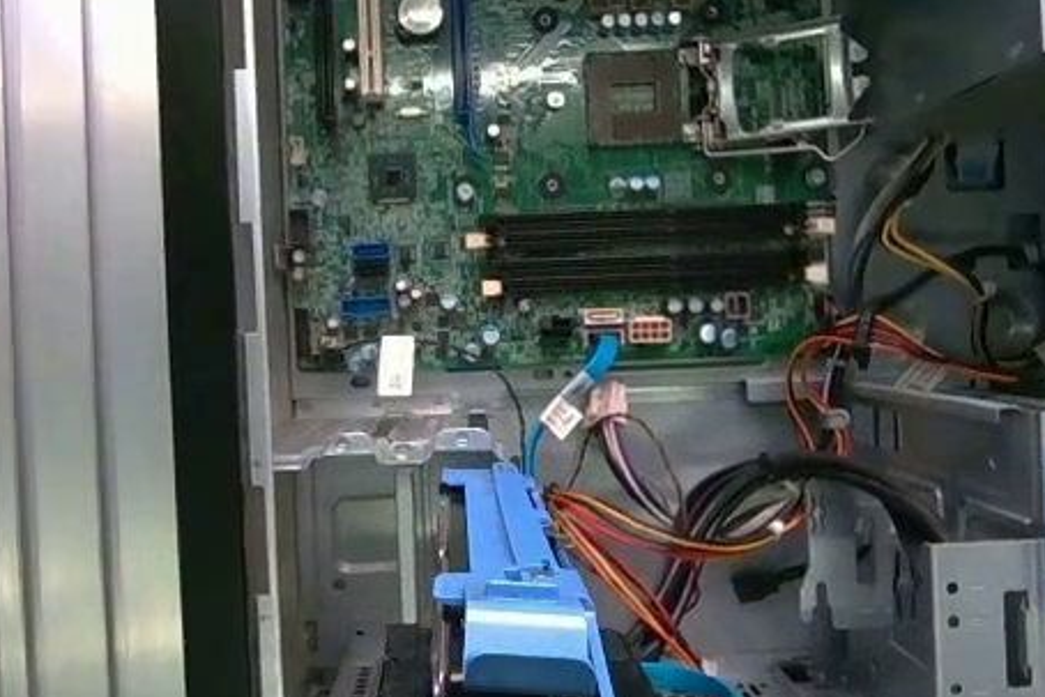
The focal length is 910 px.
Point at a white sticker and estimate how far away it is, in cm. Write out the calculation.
Pixel: (394, 353)
Opposite edges: (394, 397), (397, 337)
Span in the image = sqrt((397 - 394)**2 + (397 - 337)**2) = 60 px
Physical span ~ 2.4 cm
Distance from the camera = focal length * physical span / span in the image = 910 * 2.4 / 60 = 36.4 cm
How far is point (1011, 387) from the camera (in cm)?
38.0
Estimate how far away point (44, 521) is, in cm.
43.5
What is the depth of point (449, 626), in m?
0.139
